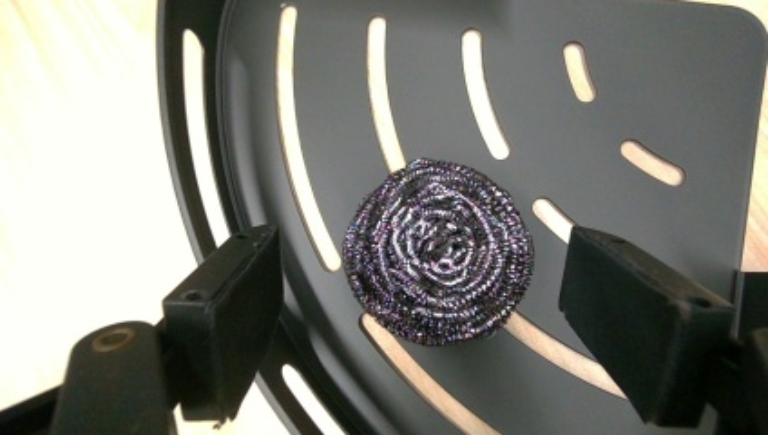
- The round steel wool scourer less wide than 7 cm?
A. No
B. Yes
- B.
